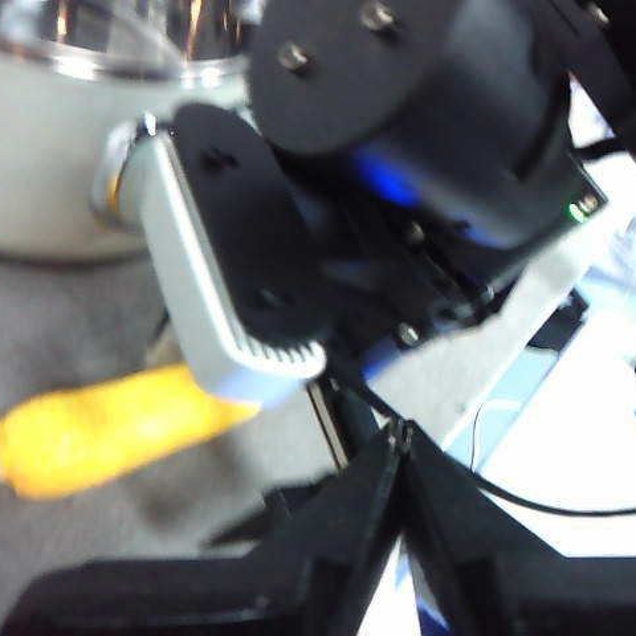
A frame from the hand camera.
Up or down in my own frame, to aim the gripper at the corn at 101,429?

Down

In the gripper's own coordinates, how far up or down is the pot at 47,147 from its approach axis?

Up by 49 mm

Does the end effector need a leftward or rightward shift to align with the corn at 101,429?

Left

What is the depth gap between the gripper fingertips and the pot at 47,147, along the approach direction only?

161 mm

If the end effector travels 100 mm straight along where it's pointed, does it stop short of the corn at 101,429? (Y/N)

Y

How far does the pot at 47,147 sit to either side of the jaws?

Left by 151 mm

